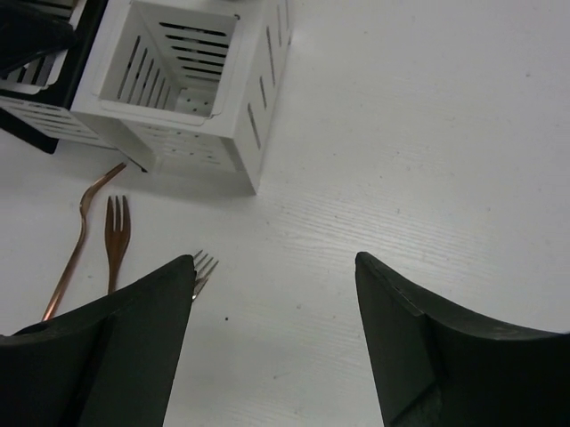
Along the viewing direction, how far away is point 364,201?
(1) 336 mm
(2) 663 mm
(1)
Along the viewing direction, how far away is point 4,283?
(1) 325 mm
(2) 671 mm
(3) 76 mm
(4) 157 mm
(1)
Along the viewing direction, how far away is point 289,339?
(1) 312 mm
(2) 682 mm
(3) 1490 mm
(1)
